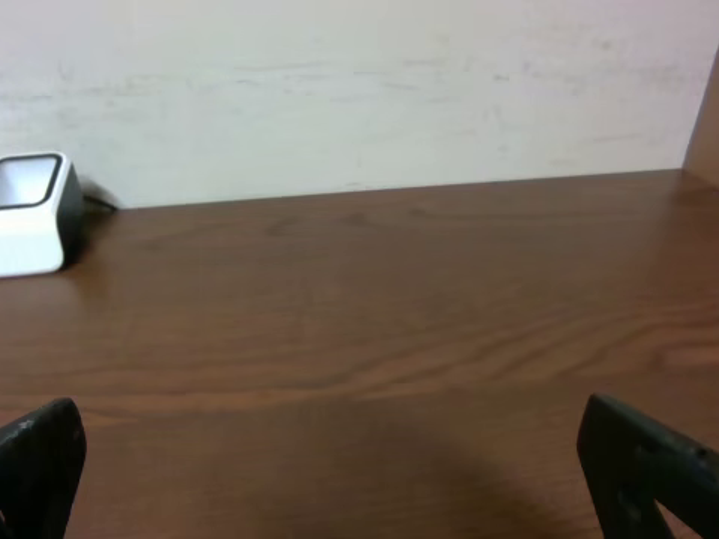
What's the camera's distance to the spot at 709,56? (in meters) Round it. 0.58 meters
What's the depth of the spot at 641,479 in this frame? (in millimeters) 86 millimeters
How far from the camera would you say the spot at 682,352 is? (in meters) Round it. 0.35 meters
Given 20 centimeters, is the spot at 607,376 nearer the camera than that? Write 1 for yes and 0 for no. 0
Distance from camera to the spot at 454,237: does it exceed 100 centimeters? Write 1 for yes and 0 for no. 0
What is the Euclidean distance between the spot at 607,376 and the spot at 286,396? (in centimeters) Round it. 21 centimeters
